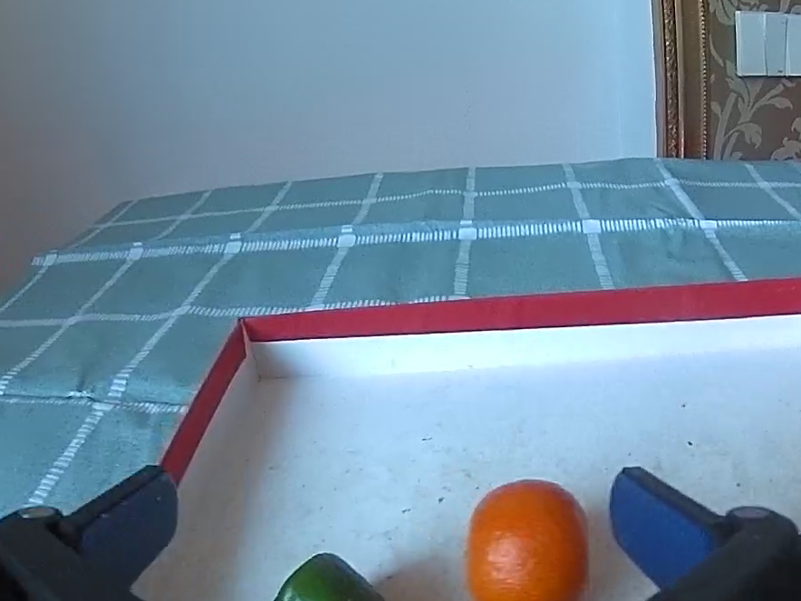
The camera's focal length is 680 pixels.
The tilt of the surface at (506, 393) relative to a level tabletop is 2 degrees.
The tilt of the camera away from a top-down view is 64 degrees.
